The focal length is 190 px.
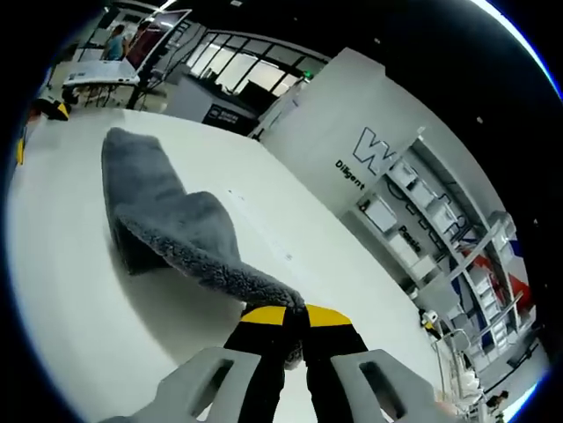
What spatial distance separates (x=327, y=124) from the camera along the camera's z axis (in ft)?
7.828

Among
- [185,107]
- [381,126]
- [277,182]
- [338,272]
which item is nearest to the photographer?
[338,272]

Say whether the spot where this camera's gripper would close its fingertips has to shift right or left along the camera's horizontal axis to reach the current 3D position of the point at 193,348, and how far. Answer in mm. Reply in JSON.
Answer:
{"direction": "left", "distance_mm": 126}

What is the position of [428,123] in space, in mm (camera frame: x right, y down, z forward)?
(1957, -1366, 1861)

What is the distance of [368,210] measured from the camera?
81.79 inches

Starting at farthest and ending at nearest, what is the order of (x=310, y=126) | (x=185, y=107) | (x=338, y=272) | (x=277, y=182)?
(x=310, y=126)
(x=185, y=107)
(x=277, y=182)
(x=338, y=272)

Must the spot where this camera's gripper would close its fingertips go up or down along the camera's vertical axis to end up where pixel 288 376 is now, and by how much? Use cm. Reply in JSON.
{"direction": "down", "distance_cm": 16.8}

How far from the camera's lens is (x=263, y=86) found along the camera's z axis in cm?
326.7

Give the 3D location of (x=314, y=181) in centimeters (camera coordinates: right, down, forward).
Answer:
(33.2, -54.6, 266.5)

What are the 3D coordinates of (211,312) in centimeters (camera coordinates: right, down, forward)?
(-10.7, 12.3, 21.0)

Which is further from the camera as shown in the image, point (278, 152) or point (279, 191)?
point (278, 152)

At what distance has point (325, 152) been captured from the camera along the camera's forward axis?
251.2 centimetres

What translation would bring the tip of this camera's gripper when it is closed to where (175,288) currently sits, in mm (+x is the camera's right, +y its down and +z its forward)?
(-163, 35, 70)

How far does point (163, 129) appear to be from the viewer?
0.444 metres

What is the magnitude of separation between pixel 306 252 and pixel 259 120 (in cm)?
238.8

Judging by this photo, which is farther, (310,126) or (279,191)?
(310,126)

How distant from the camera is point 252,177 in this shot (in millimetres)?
625

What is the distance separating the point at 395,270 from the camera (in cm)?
231.5

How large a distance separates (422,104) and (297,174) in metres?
2.260

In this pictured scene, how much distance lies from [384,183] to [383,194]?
14.6cm

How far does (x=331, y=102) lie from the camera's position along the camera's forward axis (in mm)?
2271

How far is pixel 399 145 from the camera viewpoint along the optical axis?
2.108 metres

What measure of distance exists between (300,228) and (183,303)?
0.431 meters

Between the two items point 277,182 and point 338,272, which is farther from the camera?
point 277,182

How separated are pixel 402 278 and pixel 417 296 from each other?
86.5 cm

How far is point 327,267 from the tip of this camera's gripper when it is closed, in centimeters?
40.0

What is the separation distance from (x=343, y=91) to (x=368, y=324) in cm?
282.6
